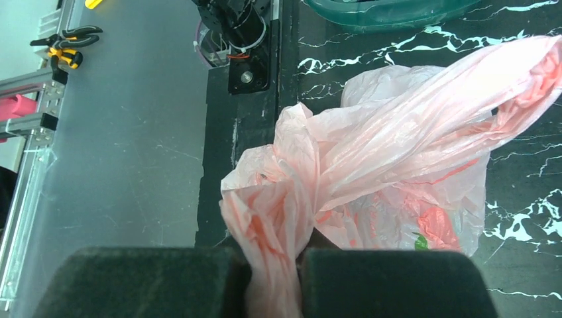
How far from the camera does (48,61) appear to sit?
656 millimetres

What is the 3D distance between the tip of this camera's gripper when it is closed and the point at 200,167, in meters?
0.324

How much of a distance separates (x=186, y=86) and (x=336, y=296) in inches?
20.55

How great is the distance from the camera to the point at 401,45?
0.383 m

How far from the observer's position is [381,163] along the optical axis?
0.095 metres

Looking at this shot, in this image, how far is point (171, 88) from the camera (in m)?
0.513

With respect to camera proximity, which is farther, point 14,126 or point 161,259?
point 14,126

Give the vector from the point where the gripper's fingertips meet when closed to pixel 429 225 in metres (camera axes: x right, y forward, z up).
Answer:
(0.142, 0.122, -0.041)

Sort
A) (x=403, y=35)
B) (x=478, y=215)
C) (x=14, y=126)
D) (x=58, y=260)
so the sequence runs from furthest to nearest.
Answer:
1. (x=14, y=126)
2. (x=58, y=260)
3. (x=403, y=35)
4. (x=478, y=215)

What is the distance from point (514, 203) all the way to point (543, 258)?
0.182ft

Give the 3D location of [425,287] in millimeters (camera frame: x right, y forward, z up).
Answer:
(16, 32, -14)

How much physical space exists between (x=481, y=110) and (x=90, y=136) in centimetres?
64.5

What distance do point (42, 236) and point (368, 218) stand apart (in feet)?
1.994

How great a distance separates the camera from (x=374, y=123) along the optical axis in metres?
0.100

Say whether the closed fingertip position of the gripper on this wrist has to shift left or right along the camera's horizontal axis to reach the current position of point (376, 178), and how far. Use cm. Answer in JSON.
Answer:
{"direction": "right", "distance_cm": 3.5}

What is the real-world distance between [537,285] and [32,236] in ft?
2.572

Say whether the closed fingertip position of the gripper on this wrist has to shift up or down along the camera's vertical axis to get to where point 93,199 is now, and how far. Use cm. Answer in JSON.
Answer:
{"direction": "down", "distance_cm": 4.8}

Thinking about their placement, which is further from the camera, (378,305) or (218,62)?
(218,62)

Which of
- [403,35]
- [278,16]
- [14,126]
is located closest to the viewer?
[403,35]

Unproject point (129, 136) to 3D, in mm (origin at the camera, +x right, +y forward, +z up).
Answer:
(-278, 522, 47)

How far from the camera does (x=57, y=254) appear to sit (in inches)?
20.25

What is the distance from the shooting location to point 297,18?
0.454m

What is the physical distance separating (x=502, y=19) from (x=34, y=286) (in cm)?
83.8

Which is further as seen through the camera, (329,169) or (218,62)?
(218,62)

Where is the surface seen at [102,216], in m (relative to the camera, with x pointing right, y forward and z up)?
(-0.313, 0.498, -0.095)

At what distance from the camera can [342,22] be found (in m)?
0.344

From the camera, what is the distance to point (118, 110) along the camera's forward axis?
55.0cm
